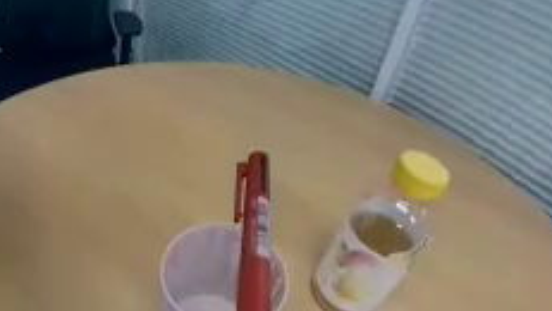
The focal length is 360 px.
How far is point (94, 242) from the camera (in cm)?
33.7
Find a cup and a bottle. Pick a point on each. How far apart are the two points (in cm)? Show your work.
Cup: pixel (199, 273), depth ≈ 28.6 cm
Bottle: pixel (369, 259), depth ≈ 27.2 cm
Gap across the image ≈ 13.7 cm
Depth gap = 28.6 − 27.2 = 1.4 cm
Distance = √(gap across the image² + depth gap²) = √(13.7² + 1.4²) = 13.8 cm
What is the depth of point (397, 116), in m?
0.738
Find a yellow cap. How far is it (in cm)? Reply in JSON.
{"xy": [421, 175], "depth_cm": 24.3}
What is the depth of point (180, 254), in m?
0.254
